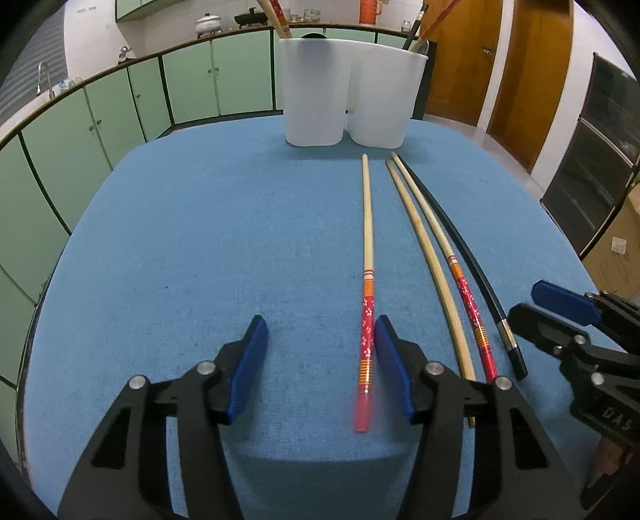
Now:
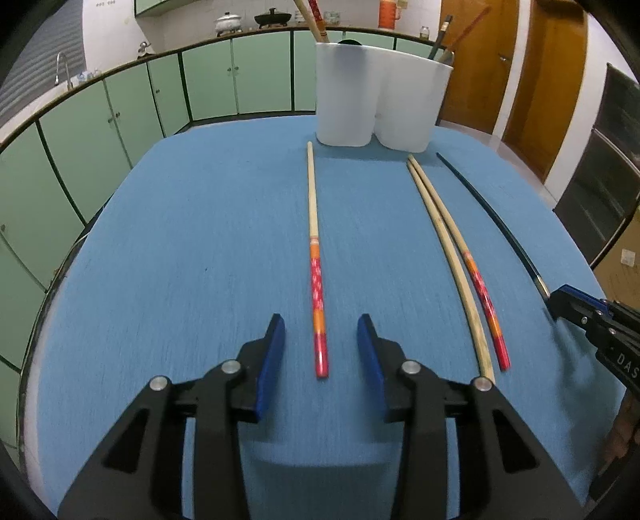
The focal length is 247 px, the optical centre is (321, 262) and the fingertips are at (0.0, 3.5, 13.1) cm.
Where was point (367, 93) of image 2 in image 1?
[335, 88]
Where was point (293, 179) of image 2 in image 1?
[258, 184]
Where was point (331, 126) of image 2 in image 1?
[299, 125]
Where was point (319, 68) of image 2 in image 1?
[284, 65]
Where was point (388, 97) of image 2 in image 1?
[360, 91]
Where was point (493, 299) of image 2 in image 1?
[479, 306]
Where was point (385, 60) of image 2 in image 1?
[353, 52]
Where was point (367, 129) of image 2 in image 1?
[337, 126]
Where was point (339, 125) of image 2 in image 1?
[308, 124]
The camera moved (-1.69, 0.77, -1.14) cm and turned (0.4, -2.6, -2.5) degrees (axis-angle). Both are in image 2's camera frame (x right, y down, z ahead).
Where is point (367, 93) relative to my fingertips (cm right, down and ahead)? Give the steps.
Same point in image 1: (335, 88)
Lens distortion: too large to triangulate
Estimated depth ≈ 21.0 cm
Right of the camera ≈ 4.8 cm
Down from the camera ≈ -17.7 cm
Offset = (right, down, depth) - fingertips = (4.8, -17.7, 21.0) - (0.0, 3.5, 13.1) = (4.8, -21.2, 7.9) cm
Between the fingers? no
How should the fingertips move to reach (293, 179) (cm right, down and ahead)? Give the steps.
Same point in image 1: (258, 184)
Lens distortion: too large to triangulate
Estimated depth ≈ 21.5 cm
Right of the camera ≈ -2.5 cm
Down from the camera ≈ -7.6 cm
Offset = (right, down, depth) - fingertips = (-2.5, -7.6, 21.5) - (0.0, 3.5, 13.1) = (-2.5, -11.1, 8.4) cm
Between the fingers? no
